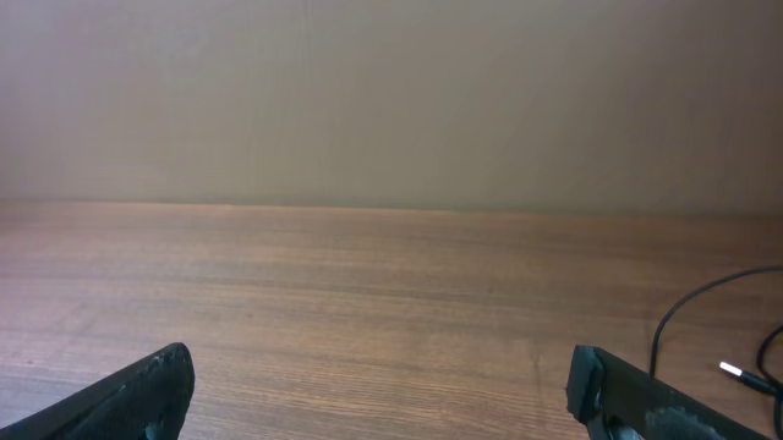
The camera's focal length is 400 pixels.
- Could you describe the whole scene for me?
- A mostly bare brown wood-grain surface stretches back to a plain greyish-beige wall or panel. On the right lies a thin black cable, with a slim plug with a metallic tip near it. Two dark gripper fingers reach in from the lower left and lower right corners.
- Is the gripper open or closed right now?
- Open
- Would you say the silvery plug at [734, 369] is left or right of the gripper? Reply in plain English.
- In this image, the silvery plug at [734, 369] sits on the gripper's right.
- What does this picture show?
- It shows a robot gripper's two dark fingers over a mostly empty wooden-looking surface, with black cabling and a metal-tipped plug on the right.
